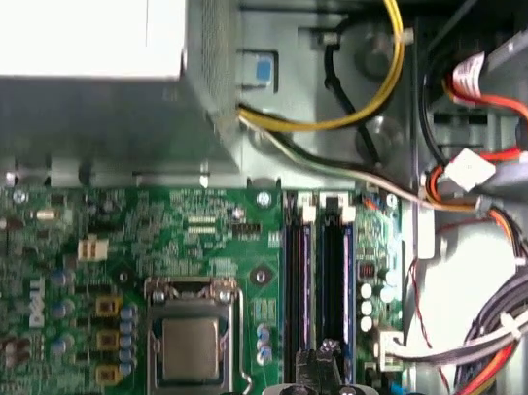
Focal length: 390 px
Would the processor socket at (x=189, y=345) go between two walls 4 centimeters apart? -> Yes.
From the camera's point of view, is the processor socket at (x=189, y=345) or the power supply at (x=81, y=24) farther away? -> The processor socket.
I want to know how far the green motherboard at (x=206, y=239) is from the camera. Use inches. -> About 8.4 inches.
